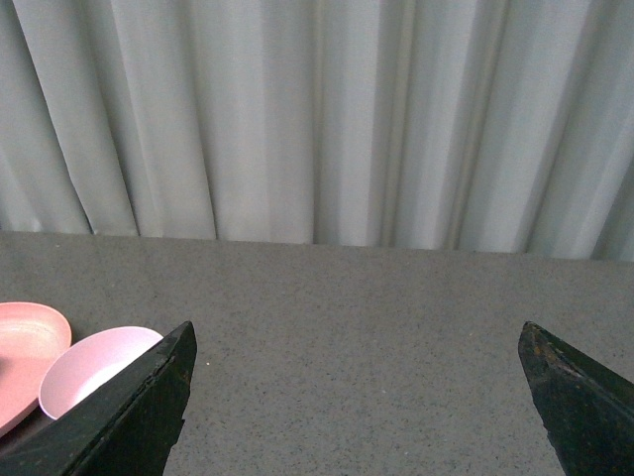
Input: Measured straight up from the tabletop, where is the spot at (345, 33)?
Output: 338 millimetres
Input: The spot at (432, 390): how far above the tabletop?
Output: 0 millimetres
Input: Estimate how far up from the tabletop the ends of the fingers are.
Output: 290 millimetres
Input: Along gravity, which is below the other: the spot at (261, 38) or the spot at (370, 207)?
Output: the spot at (370, 207)
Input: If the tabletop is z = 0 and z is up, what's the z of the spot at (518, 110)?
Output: 238 millimetres
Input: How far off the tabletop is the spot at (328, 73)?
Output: 283 millimetres
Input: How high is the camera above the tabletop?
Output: 360 millimetres
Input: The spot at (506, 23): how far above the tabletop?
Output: 352 millimetres
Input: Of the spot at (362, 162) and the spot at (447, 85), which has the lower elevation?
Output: the spot at (362, 162)
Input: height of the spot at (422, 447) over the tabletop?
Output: 0 millimetres
